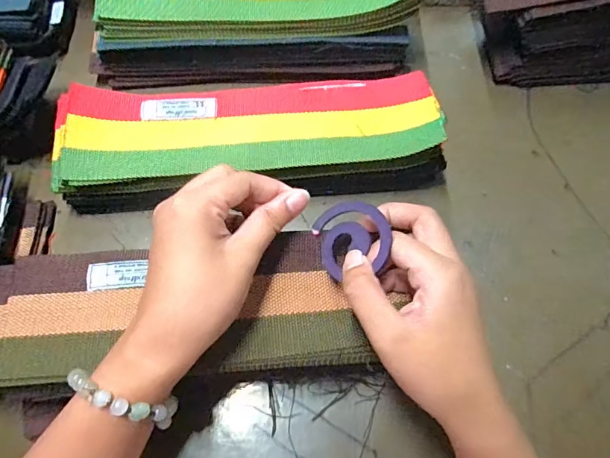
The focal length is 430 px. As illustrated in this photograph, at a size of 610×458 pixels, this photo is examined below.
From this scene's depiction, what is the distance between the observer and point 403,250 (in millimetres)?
246

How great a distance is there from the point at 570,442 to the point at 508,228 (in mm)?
163

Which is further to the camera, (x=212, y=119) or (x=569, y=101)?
(x=569, y=101)

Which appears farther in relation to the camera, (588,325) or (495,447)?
(588,325)

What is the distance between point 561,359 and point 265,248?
0.24 m

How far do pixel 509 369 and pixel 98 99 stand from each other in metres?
0.38

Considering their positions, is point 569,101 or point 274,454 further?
point 569,101

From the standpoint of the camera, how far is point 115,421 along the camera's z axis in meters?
0.21

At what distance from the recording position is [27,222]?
1.147 feet

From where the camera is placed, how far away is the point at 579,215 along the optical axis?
37.0 centimetres

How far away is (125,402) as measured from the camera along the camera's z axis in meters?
0.21

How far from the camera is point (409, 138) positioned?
333 mm

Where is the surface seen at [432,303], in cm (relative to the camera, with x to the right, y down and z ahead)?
(6.7, 3.9, 22.6)

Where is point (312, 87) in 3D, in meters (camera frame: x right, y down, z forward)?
(0.007, -0.121, 0.369)

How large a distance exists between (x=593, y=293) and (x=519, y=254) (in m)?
0.06

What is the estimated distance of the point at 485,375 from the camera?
22.2 centimetres

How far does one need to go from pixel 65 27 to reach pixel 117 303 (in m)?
0.32

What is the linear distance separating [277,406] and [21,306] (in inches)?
7.12

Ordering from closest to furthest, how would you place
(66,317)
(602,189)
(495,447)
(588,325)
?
(495,447)
(66,317)
(588,325)
(602,189)

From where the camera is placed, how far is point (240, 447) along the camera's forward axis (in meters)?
0.29

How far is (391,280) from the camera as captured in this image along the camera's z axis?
0.906 feet

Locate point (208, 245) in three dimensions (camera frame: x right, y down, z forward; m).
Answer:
(-0.051, 0.008, 0.227)

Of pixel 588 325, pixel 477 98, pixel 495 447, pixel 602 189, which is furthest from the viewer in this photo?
pixel 477 98
